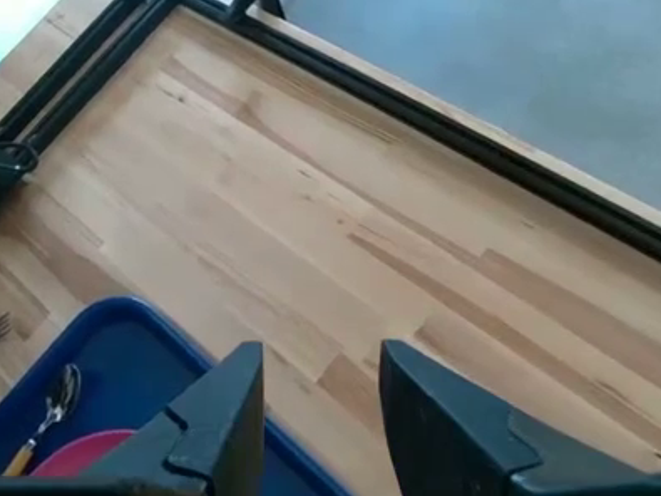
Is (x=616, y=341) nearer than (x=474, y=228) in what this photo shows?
Yes

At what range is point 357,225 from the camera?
57.0cm

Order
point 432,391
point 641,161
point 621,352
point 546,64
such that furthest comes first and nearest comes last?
point 546,64
point 641,161
point 621,352
point 432,391

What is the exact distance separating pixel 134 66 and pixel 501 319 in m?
0.553

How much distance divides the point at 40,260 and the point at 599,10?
1.648 metres

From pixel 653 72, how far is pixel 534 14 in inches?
14.36

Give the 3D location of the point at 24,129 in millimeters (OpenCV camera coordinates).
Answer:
(-407, -157, 688)

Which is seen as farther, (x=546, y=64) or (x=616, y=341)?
(x=546, y=64)

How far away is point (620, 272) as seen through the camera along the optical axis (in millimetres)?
511

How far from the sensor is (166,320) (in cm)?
54.3

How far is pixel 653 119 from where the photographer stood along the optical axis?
1482 mm

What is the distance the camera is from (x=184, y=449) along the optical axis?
0.060m

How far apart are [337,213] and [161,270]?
0.203 m

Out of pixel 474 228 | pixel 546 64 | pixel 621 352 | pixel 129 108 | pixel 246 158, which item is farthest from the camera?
pixel 546 64

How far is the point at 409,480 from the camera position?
9.0 cm

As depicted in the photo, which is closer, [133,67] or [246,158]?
[246,158]

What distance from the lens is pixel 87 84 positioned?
69.3 centimetres

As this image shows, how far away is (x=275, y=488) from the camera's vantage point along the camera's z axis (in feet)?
1.584

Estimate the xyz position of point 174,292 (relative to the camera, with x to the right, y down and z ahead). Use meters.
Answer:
(-0.169, 0.048, 0.574)

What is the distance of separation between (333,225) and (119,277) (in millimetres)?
248

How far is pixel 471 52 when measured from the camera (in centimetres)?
165.5

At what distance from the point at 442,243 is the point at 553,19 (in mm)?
1386

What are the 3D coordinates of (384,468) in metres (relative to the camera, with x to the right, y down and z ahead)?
(0.047, 0.195, 0.479)
